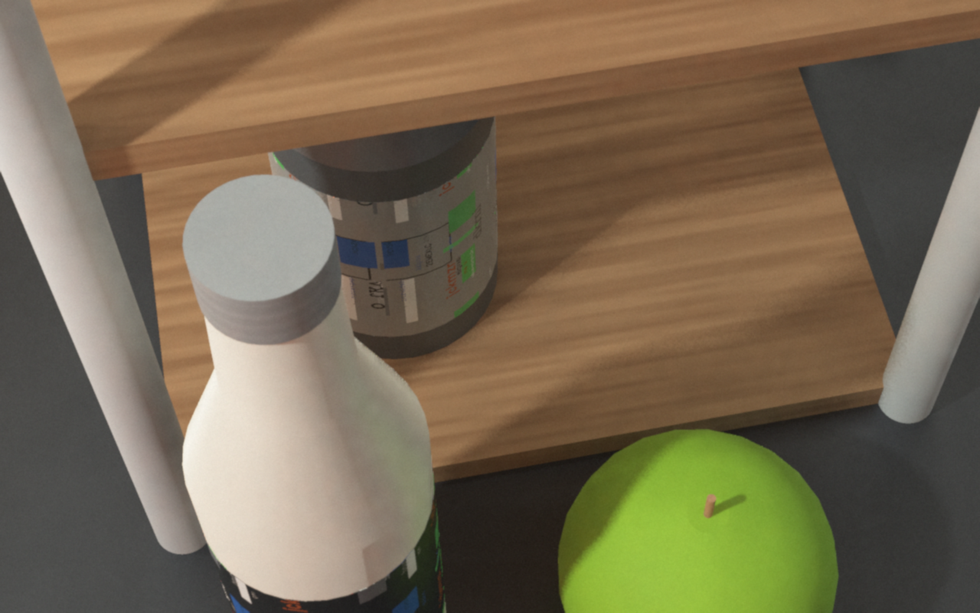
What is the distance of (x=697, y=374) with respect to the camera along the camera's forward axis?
1.920ft

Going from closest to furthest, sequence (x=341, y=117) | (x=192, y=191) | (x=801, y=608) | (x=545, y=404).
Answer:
(x=341, y=117)
(x=801, y=608)
(x=545, y=404)
(x=192, y=191)

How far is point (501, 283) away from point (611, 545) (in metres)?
0.137

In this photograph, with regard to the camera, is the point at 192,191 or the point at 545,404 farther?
the point at 192,191

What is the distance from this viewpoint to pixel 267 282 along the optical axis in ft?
1.135

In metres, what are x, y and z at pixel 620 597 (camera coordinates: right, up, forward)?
(0.036, -0.080, 0.490)

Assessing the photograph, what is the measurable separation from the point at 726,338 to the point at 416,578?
0.579 feet

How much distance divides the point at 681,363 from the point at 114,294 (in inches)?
8.53

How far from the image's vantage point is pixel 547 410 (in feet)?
1.900

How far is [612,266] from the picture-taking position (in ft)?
1.993

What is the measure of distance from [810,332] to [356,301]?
15.3 centimetres

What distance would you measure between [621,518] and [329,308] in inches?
6.39

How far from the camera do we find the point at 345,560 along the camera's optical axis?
0.419 metres

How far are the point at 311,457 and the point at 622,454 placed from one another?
14.5cm

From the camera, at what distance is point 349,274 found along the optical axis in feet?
1.797

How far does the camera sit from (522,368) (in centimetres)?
58.7

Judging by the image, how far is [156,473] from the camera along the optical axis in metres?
0.517

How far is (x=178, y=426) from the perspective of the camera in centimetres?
51.3

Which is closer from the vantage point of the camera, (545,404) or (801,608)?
(801,608)

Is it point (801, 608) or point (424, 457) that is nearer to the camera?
point (424, 457)

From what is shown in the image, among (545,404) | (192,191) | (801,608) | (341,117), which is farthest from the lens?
(192,191)

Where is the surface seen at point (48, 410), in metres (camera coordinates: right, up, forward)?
(-0.148, -0.035, 0.594)

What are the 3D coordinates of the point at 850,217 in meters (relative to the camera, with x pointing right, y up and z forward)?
(0.125, 0.031, 0.616)
